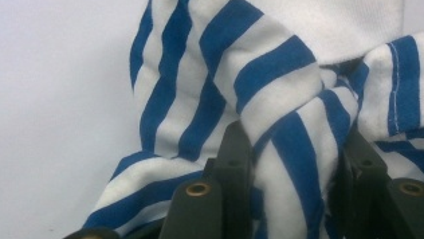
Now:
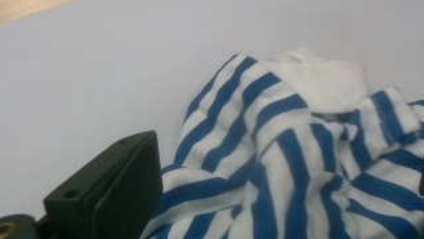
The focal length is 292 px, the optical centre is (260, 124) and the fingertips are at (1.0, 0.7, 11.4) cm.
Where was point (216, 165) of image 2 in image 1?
[199, 151]
